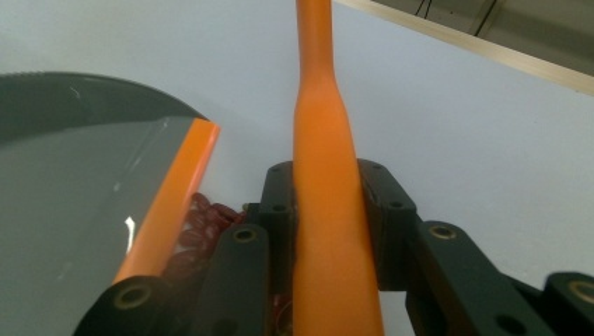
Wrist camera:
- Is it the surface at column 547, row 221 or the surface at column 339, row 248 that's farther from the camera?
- the surface at column 547, row 221
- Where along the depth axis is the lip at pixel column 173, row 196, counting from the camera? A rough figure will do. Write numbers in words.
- one hundred sixty-two millimetres
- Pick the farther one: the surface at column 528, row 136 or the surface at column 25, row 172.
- the surface at column 528, row 136
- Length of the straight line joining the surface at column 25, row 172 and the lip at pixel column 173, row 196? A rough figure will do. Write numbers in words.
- eighty-three millimetres
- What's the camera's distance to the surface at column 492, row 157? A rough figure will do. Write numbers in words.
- two hundred ten millimetres
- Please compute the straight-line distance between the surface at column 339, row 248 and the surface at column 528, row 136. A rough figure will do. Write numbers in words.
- two hundred thirty millimetres
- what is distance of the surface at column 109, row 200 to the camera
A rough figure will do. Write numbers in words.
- one hundred fifty-nine millimetres
